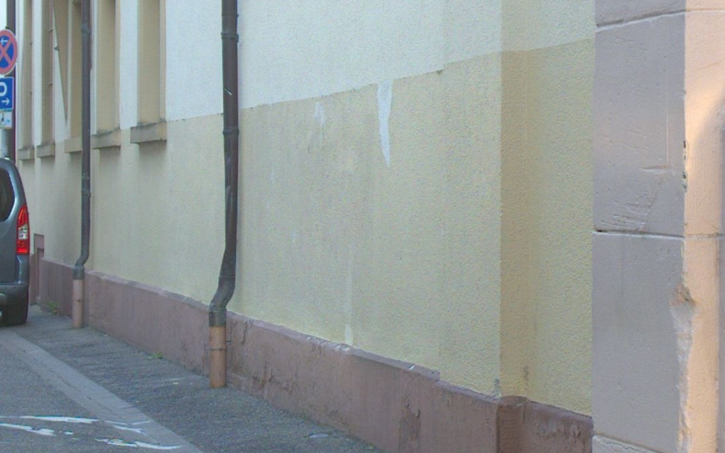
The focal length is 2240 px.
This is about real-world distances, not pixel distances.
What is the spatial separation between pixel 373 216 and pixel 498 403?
102 inches

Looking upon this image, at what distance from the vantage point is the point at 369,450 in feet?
35.8

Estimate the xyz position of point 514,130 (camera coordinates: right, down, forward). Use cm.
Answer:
(58, -36, 849)

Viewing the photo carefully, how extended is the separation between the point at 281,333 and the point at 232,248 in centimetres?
199

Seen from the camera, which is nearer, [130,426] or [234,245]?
[130,426]

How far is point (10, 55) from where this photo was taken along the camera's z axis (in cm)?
3409

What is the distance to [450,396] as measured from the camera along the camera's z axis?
9.62 m

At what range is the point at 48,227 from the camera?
23.0m

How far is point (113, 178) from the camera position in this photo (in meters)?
21.8

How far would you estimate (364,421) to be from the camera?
36.7 ft

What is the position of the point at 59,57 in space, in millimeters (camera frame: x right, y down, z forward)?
(-3681, -2048, 27167)

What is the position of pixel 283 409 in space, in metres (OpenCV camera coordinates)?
(-0.46, 1.06, 13.06)

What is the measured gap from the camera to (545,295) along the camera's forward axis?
27.7ft

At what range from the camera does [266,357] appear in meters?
13.8

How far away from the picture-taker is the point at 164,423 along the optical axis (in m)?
12.8

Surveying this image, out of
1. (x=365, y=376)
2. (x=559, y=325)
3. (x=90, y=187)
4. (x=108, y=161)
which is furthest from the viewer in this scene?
(x=90, y=187)

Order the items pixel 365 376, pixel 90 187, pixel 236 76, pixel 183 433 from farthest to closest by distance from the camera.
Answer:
1. pixel 90 187
2. pixel 236 76
3. pixel 183 433
4. pixel 365 376

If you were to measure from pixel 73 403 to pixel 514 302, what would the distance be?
598 centimetres

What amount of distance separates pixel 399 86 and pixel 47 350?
9707 mm

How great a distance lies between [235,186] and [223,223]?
0.56 metres

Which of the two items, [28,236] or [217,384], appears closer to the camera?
[217,384]

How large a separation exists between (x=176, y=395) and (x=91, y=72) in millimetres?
9940

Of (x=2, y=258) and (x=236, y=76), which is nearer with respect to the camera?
(x=236, y=76)
